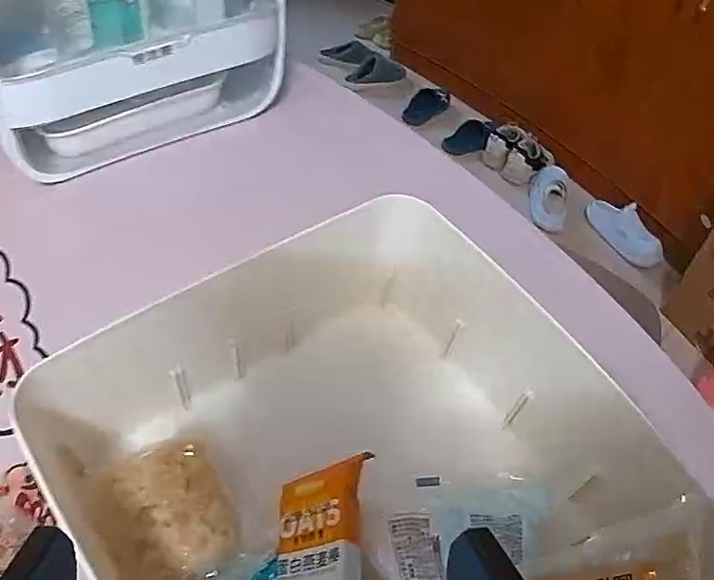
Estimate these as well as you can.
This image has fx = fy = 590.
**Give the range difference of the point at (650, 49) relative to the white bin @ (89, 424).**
about 1137 millimeters

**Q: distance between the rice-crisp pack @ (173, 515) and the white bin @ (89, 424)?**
about 67 millimeters

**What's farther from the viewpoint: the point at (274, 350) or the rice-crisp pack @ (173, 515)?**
the point at (274, 350)

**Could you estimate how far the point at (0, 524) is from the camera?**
about 241 millimeters

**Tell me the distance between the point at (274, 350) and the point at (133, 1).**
about 298 millimeters

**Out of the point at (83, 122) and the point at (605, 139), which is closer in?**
the point at (83, 122)

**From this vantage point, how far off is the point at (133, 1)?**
about 400 millimeters

